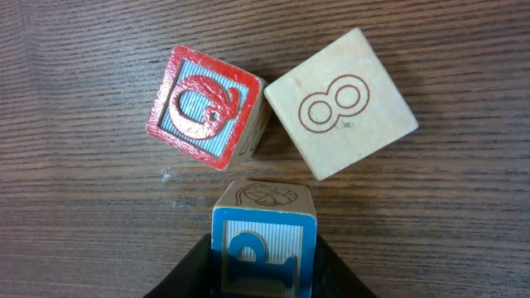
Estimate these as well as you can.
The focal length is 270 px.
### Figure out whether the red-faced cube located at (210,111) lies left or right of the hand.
Left, that's it.

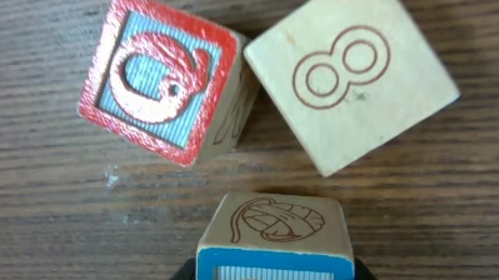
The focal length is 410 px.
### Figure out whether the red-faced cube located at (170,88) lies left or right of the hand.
Left, that's it.

